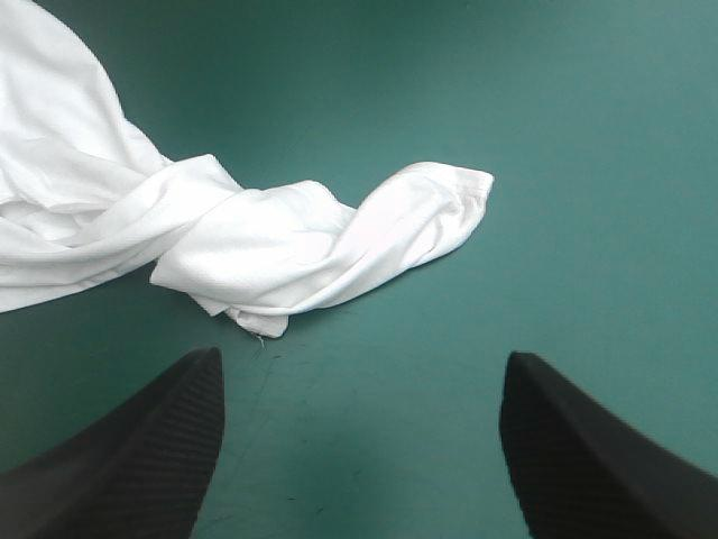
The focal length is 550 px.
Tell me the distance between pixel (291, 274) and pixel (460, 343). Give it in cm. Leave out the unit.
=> 12.8
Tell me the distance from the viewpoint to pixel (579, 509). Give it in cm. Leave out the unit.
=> 8.6
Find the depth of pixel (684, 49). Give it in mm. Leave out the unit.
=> 485
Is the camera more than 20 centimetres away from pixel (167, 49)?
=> yes
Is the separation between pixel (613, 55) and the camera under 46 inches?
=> yes
